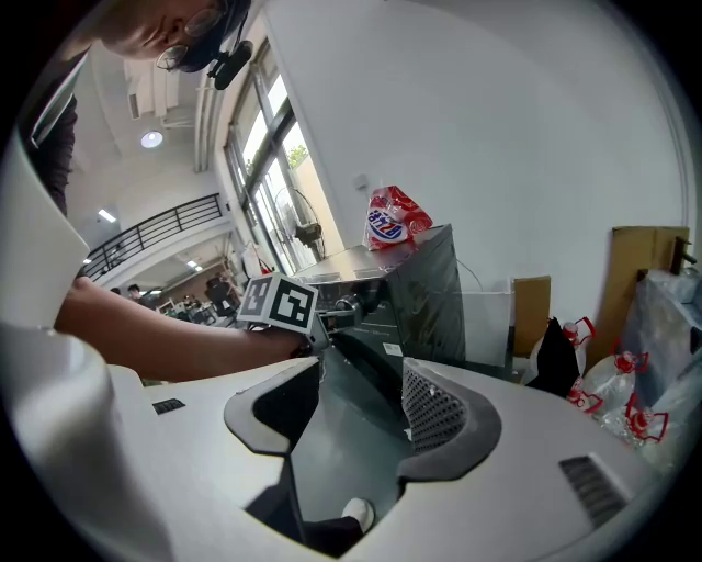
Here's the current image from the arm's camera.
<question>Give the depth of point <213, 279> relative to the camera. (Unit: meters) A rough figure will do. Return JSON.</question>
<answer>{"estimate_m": 2.63}</answer>
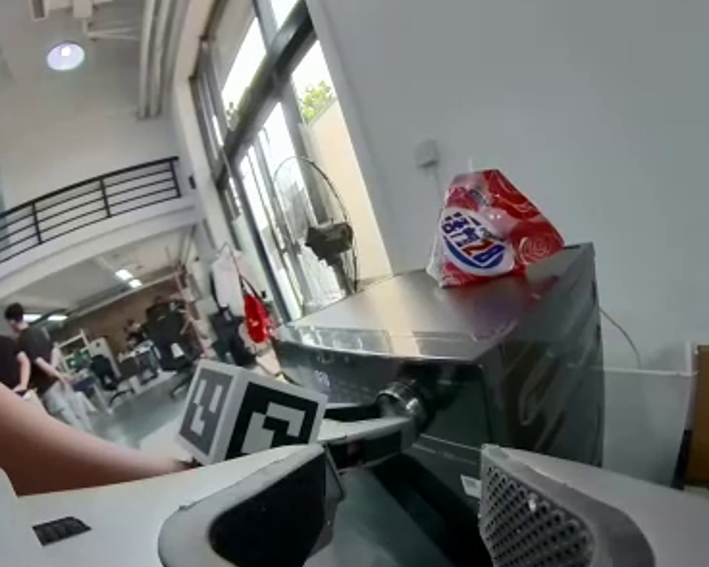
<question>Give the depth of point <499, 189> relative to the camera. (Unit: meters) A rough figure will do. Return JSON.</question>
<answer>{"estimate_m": 0.43}</answer>
